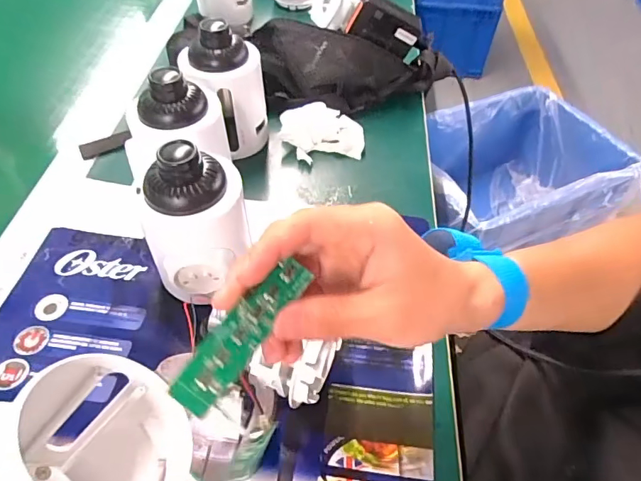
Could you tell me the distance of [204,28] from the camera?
16.04 inches

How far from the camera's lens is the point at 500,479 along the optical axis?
0.338 metres

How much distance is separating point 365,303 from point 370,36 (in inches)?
16.48

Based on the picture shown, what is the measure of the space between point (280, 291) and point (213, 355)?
42mm

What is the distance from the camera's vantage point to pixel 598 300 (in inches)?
11.13

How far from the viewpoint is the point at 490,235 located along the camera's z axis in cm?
111.2

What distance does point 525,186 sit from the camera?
1598mm

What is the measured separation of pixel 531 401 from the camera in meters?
0.359

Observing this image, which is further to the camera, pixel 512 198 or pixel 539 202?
pixel 512 198

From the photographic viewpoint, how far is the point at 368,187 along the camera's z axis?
45.8 cm

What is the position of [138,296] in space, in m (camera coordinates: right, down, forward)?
(-0.145, 0.044, 0.368)

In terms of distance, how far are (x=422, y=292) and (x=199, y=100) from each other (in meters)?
0.250

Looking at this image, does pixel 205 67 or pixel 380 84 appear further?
pixel 380 84

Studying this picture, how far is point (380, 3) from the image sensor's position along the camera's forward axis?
0.538 meters

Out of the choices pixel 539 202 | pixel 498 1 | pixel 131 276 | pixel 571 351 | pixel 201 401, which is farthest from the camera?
pixel 498 1

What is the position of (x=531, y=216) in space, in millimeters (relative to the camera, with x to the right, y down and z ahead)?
(511, -58, 1126)

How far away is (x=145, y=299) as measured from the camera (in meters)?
0.367

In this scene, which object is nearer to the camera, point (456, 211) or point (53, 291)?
point (53, 291)

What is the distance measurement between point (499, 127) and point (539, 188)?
27.1 centimetres

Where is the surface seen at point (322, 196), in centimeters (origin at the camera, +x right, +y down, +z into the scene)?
(0.2, -4.2, 44.8)

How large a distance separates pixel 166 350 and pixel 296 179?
8.30 inches

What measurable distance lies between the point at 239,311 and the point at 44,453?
143 millimetres

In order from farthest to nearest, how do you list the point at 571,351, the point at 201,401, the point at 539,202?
the point at 539,202 → the point at 571,351 → the point at 201,401
